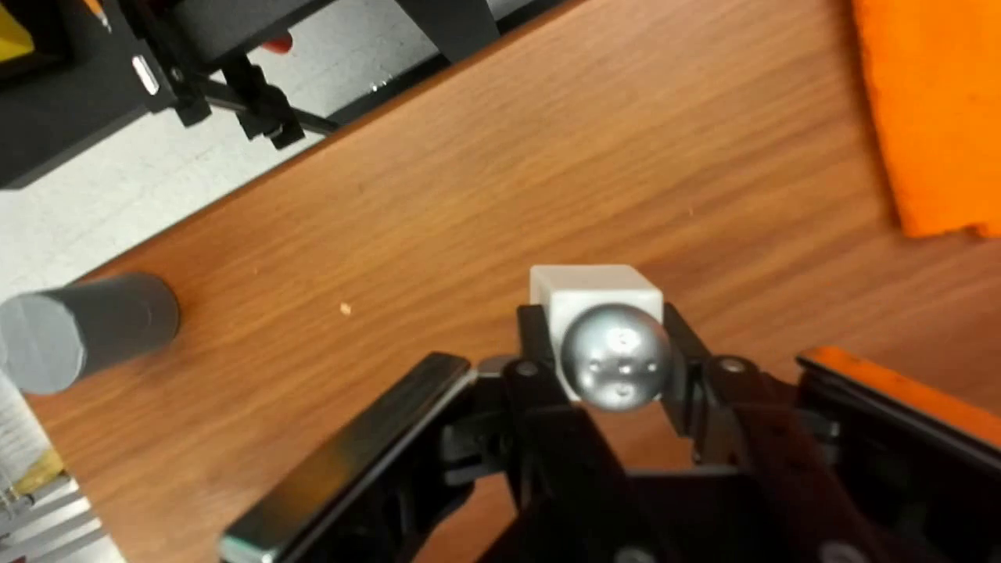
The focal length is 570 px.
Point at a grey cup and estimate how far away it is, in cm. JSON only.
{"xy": [117, 328], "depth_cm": 24.8}
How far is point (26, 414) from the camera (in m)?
1.10
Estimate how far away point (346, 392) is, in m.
0.29
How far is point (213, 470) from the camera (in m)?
0.30
